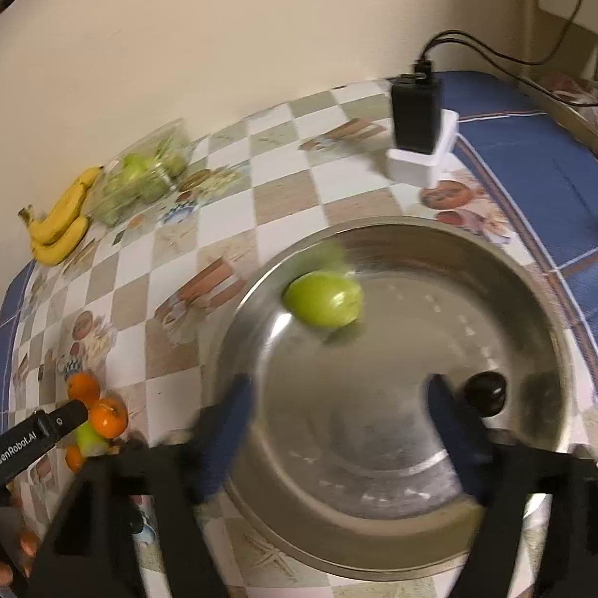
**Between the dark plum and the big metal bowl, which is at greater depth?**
The big metal bowl

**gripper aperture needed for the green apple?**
57 mm

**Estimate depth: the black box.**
199 mm

